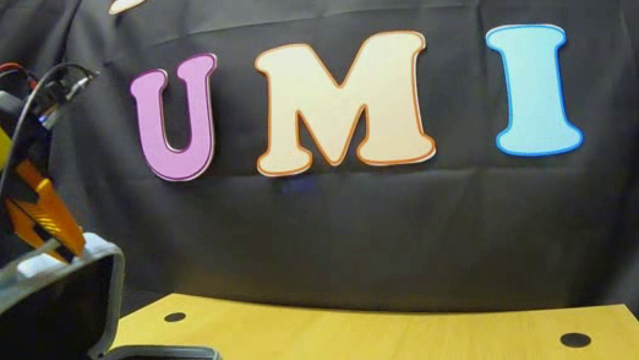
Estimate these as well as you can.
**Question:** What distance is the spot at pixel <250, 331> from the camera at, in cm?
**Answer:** 76.8 centimeters

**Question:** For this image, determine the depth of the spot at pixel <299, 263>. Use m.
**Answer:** 0.842 meters

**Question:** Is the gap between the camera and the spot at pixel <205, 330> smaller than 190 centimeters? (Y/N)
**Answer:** Y

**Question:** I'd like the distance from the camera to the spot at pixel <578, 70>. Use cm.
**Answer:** 61.5 centimeters

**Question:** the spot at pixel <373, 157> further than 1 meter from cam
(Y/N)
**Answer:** N

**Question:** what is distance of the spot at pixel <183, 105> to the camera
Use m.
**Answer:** 0.910 meters

